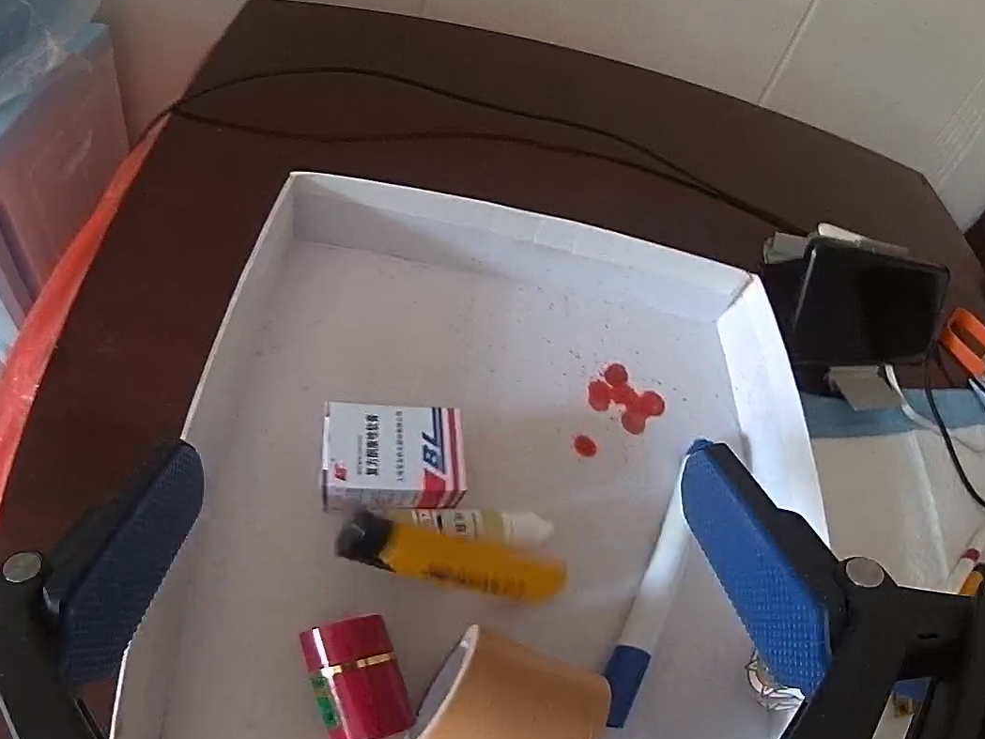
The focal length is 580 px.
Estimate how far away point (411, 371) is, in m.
0.249
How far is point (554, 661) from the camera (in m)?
0.148
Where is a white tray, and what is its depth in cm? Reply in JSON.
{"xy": [373, 290], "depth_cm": 27.3}
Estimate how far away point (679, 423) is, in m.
0.258
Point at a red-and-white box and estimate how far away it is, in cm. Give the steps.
Position in the image: (383, 455)
Edges: (323, 457), (463, 457)
Span in the image = 463 - 323 = 140 px
Real span: about 4.7 cm
Depth = focal length * real span / span in the image = 580 * 4.7 / 140 = 19.5 cm
